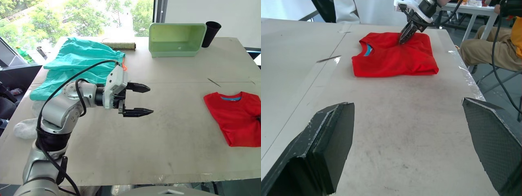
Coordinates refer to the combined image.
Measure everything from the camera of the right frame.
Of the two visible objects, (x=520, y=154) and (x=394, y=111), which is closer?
(x=520, y=154)

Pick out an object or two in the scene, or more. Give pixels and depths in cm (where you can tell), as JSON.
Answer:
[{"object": "t-shirt", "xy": [395, 55], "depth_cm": 39.0}, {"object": "seated person", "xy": [489, 46]}]

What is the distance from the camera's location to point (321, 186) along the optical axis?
0.205 feet

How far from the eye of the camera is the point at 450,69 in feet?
1.292

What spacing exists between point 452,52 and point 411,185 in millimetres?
395

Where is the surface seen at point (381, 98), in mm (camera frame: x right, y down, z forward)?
(-19, 2, 292)

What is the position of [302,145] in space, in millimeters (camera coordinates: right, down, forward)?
(-32, 17, 57)

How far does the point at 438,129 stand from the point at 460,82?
0.154 metres

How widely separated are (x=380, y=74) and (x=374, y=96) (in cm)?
6.3

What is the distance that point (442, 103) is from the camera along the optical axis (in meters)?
0.293

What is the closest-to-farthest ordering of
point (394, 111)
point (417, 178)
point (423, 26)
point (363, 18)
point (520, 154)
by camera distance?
1. point (520, 154)
2. point (417, 178)
3. point (394, 111)
4. point (423, 26)
5. point (363, 18)

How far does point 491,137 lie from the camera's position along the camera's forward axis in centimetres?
7.1

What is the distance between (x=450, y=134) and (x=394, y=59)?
0.211 meters

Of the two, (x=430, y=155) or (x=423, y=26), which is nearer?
(x=430, y=155)

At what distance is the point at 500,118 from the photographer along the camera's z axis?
0.067 metres

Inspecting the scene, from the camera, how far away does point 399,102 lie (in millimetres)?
287

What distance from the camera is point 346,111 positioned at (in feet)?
0.273

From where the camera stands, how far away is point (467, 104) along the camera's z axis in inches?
3.82
